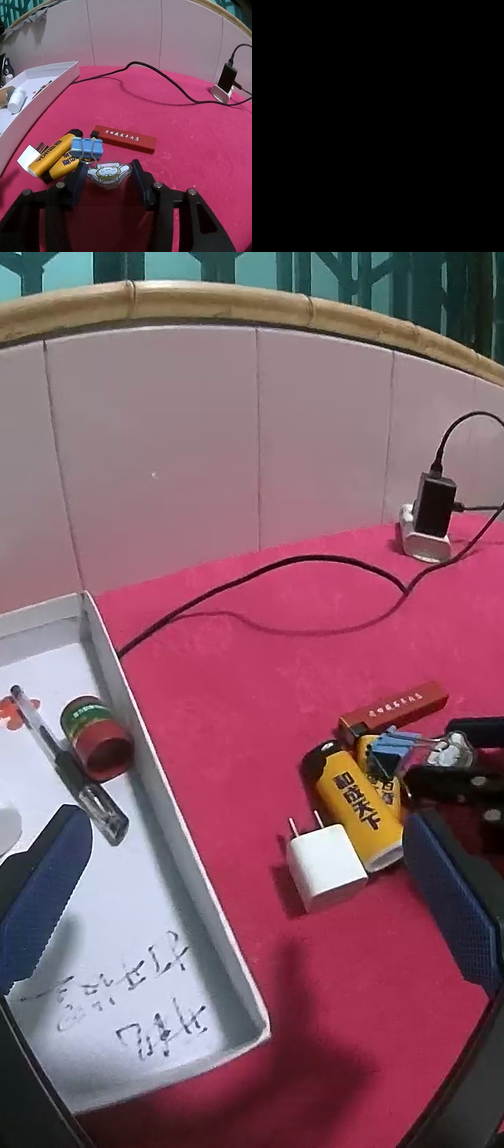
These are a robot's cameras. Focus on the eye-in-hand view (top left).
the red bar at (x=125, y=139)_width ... 2.1 centimetres
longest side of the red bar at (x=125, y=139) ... 6.9 centimetres
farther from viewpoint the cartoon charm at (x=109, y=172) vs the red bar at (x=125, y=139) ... The red bar
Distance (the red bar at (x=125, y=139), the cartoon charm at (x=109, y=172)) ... 4.4 centimetres
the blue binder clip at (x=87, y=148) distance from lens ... 12.2 centimetres
